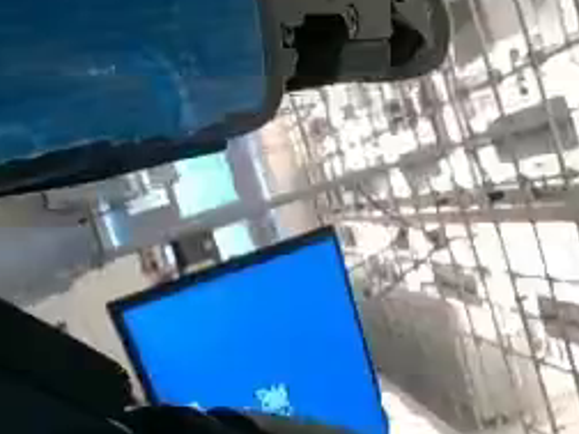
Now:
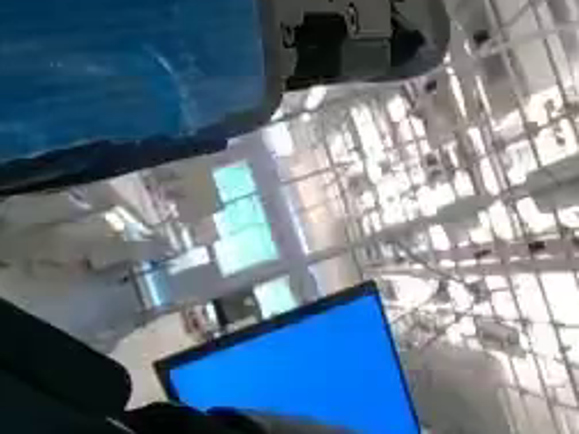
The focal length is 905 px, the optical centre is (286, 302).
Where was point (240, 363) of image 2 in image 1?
[198, 307]
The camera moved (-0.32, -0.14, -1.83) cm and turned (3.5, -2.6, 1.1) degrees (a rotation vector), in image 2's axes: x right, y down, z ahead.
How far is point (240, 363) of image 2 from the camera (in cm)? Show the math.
In image 1: (198, 307)
Lens distortion: small
Without the rotation = (198, 307) rotated by (-3.5, 2.6, -1.1) degrees = (240, 364)
Disparity in y = 364 - 363 = 1 px, too small to triangulate
Estimated depth ≈ 142.0 cm
